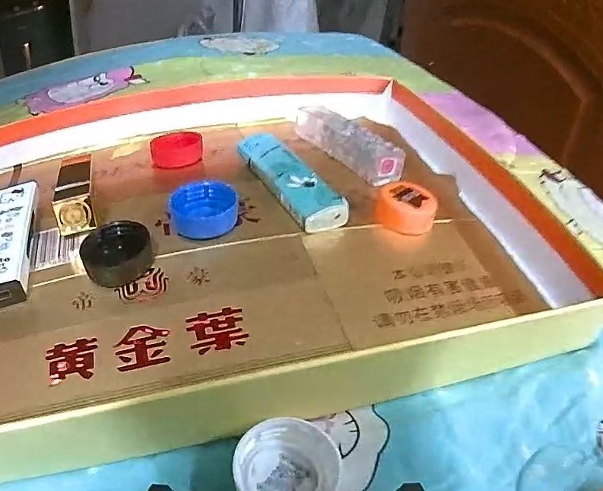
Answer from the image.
How much distance lies between the shallow box tray at <219, 428> and the white cap at <287, 470>, point to point, in m? Tell me briefly. -> Close to 0.024 meters.
Which is farther from the spot the photo was taken from, the shallow box tray at <219, 428> or point <364, 179>? Tell me briefly. -> Point <364, 179> is further.
the white cap at <287, 470> vs point <420, 197>, which is further away
Tell me briefly. -> It would be point <420, 197>.
Does point <141, 161> lie farther from the camera than point <67, 9>? (Y/N) -> N
So how far is point <141, 161> from point <87, 97>, in m? Tell me briefly. -> That's roughly 0.173 meters.
So how far away from us is point <117, 485> in this picture, in m? Tell me briefly. -> 0.117 meters from the camera.
Which one is more in the foreground, point <50, 32> or point <87, 97>? Tell me briefly. -> Point <87, 97>, it seems.
Tell me how far it is between point <67, 9> and point <364, 179>. (Unit: m) Tell me briefly. -> Close to 1.608 meters.
